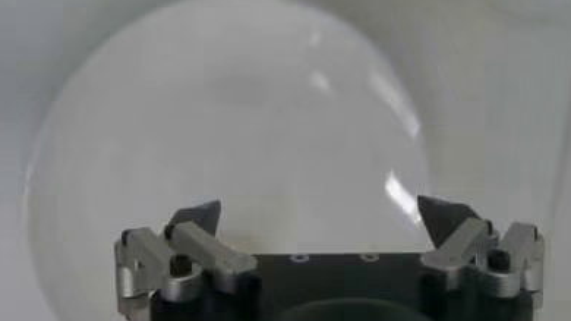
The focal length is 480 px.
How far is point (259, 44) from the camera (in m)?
0.381
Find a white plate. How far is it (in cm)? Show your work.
Location: (236, 103)
Endpoints: (28, 225), (402, 88)
Apparent size = √((402 − 28)² + (225 − 88)²) = 398 px
Actual size ≈ 30.2 cm
Distance = focal length × actual size / apparent size = 480 × 30.2 / 398 = 36.4 cm
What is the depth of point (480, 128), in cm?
46.7
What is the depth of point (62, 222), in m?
0.343
